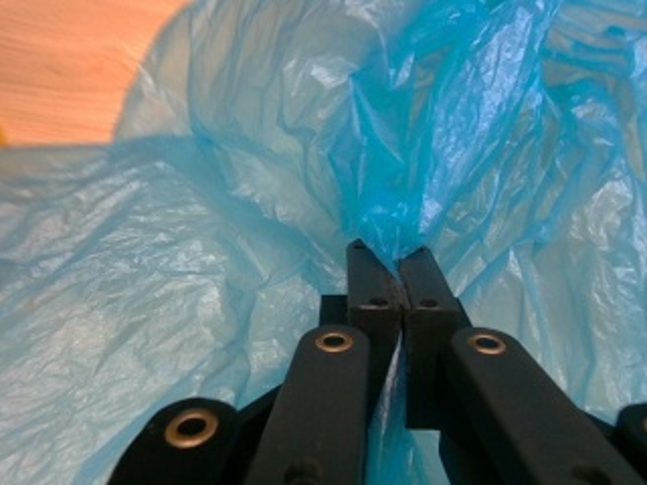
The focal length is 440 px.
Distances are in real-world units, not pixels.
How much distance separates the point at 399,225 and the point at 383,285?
0.03 meters

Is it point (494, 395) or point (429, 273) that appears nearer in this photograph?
point (494, 395)

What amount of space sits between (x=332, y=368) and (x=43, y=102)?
169 mm

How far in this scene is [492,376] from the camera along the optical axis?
6.2 centimetres

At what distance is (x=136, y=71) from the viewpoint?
0.18m

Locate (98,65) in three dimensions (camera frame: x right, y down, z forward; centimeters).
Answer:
(-9.0, -7.1, 18.1)

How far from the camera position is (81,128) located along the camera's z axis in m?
0.17

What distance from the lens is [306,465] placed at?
4.8 centimetres

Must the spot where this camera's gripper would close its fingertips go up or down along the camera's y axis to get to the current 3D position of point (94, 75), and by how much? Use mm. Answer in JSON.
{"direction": "up", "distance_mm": 73}

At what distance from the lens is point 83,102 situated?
17.5 cm

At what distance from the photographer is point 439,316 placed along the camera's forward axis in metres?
0.08

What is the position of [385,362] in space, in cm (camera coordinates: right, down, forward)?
(1.1, 2.2, 8.0)

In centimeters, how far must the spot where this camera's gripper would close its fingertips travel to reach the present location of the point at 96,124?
13.0

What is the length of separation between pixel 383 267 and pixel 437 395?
0.098 ft

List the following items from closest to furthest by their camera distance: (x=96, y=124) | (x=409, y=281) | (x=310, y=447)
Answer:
1. (x=310, y=447)
2. (x=409, y=281)
3. (x=96, y=124)

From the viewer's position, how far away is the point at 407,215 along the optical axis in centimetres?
11.4

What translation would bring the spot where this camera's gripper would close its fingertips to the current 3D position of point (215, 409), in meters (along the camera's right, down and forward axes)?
(-0.030, 0.016, -0.052)

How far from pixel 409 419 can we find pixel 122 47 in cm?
18.3

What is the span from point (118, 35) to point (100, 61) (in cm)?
1.5

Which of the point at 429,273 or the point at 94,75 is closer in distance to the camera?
the point at 429,273

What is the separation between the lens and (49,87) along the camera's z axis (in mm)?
176

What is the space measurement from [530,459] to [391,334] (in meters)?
0.04

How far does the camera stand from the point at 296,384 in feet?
0.20

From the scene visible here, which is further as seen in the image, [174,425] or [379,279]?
[379,279]

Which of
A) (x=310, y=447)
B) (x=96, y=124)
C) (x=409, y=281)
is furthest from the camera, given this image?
(x=96, y=124)

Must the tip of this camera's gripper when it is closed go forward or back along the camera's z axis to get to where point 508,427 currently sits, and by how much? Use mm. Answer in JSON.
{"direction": "back", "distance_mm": 60}

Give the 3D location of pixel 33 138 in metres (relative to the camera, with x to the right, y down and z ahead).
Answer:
(-0.108, -0.039, 0.169)
